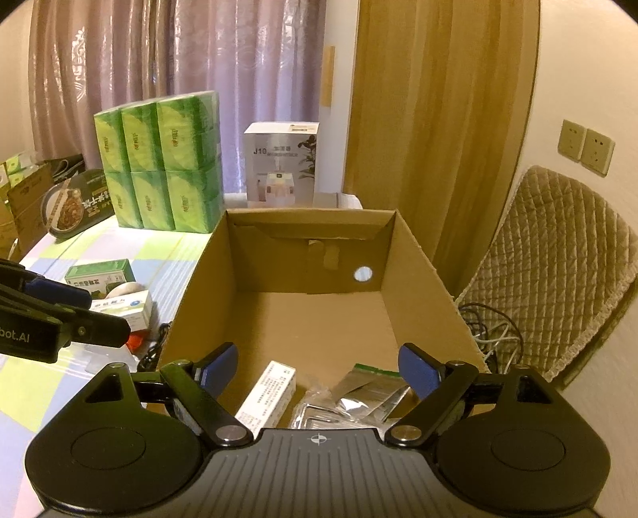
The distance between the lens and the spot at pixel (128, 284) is 36.8 cm.
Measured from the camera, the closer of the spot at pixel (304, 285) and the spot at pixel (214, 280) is the spot at pixel (214, 280).
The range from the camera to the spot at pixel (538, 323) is 54.0 cm.
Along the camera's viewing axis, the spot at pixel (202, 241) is 52.4 cm out.
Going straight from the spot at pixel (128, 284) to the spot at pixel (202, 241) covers 18.4 cm.
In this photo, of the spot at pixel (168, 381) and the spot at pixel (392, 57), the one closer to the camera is the spot at pixel (168, 381).
